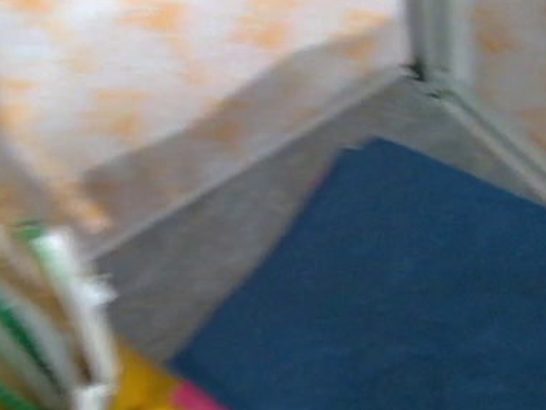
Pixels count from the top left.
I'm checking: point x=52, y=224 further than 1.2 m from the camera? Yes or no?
no
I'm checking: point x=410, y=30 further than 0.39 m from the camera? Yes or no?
yes
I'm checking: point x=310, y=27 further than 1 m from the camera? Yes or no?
no
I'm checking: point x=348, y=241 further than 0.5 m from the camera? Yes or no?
no
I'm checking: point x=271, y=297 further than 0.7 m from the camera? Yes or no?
no
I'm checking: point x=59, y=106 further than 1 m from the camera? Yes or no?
no
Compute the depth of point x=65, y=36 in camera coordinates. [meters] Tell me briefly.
The picture puts point x=65, y=36 at a depth of 0.401 m.
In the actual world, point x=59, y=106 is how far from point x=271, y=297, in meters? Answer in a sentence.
The actual distance between point x=59, y=106 and point x=271, y=297 is close to 0.229 m.
